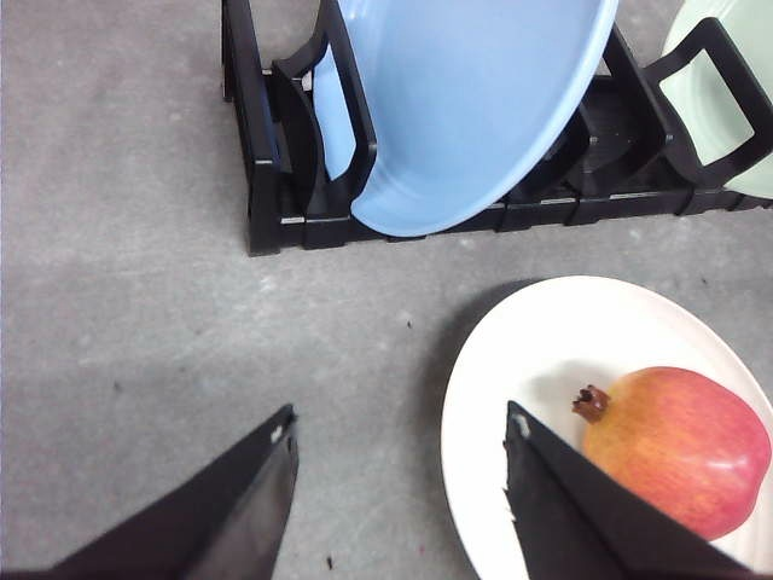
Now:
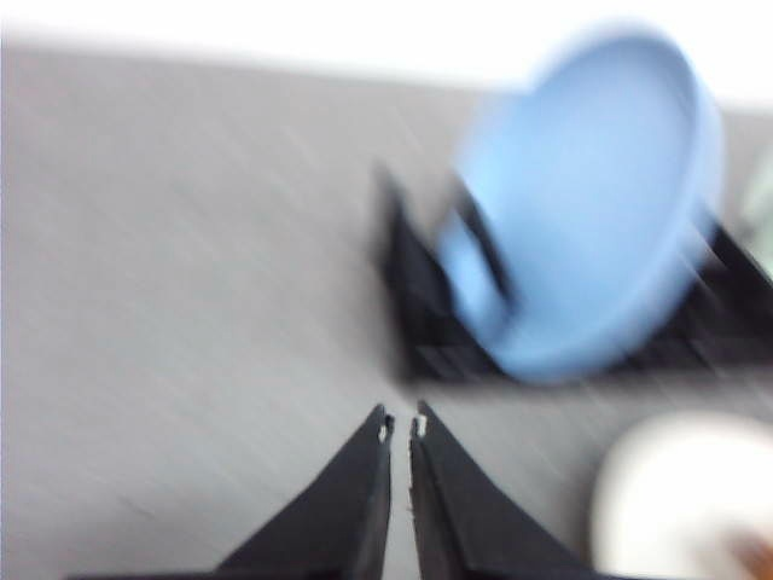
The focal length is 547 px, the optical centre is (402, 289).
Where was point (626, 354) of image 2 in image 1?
[508, 206]
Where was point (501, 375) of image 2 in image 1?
[371, 236]
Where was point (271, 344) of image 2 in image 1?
[91, 203]
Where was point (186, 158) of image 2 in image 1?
out of view
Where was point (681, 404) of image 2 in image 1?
[559, 256]
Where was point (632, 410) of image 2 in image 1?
[508, 266]
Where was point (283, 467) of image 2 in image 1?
[113, 353]
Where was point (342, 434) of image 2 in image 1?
[185, 311]
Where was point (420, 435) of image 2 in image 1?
on the gripper
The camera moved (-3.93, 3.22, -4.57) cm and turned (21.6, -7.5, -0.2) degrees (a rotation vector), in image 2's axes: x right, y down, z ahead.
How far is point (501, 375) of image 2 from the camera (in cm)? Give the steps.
Same point in image 1: (371, 236)
Lens distortion: small
Corrected for the turn = (371, 236) rotated by (-21.6, 7.5, 0.2) degrees = (444, 447)
Shift in y = 447 − 375 = 72 px
Pixels from centre = 447 − 289 = 158 px
Depth = (focal length × move down − pixels from centre × move ahead) / shift = (547 × 3.22 − 158 × (-4.57)) / 72 = (1761.34 − (-722.06)) / 72 = 2483.4 / 72 = 34.5 cm
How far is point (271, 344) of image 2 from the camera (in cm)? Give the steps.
Same point in image 1: (91, 203)
Lens distortion: small
Corrected for the turn = (91, 203) rotated by (-21.6, 7.5, 0.2) degrees = (177, 410)
Shift in x = 177 − 271 = -94 px
Pixels from centre = 177 − 402 = -225 px
Depth = (focal length × move right − pixels from centre × move ahead) / shift = (547 × (-3.93) − (-225) × (-4.57)) / (-94) = (-2149.71 − 1028.25) / (-94) = -3177.96 / (-94) = 33.8 cm
